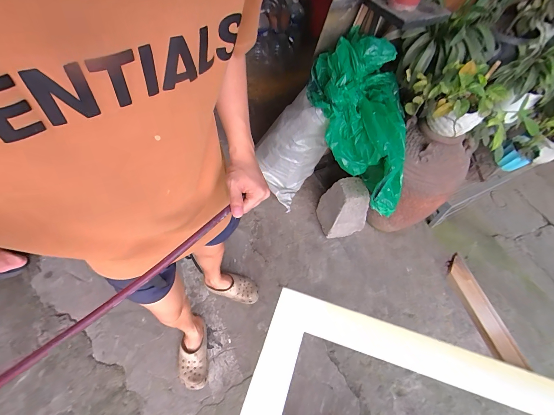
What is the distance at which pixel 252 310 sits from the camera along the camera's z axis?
1.227 metres

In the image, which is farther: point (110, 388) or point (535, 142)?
point (535, 142)

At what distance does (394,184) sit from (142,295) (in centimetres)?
97.5

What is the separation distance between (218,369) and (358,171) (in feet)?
3.210

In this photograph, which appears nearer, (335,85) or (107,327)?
(335,85)

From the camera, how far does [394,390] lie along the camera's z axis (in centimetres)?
113.1

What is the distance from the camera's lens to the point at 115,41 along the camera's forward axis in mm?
207

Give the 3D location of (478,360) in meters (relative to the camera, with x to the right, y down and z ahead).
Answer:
(0.226, 0.171, 0.313)

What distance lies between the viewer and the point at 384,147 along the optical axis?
1049 millimetres

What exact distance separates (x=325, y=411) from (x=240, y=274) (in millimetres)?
637

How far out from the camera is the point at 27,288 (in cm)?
127.7

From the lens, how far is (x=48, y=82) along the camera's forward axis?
0.653 ft

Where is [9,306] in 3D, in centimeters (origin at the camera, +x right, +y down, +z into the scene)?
(-116.2, 43.1, 122.0)

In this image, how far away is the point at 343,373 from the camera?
1.140m

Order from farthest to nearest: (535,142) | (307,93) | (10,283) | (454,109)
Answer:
(535,142), (10,283), (307,93), (454,109)

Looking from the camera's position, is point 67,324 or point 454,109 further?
point 67,324

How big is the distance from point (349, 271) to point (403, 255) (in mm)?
318

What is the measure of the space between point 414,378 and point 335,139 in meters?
1.045

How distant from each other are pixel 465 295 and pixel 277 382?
0.268 metres

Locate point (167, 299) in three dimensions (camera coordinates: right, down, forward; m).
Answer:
(-0.284, 0.238, 0.724)

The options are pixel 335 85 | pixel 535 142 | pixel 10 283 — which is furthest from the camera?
pixel 535 142

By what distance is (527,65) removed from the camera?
46.68 inches

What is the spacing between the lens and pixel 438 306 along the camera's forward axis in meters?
1.356
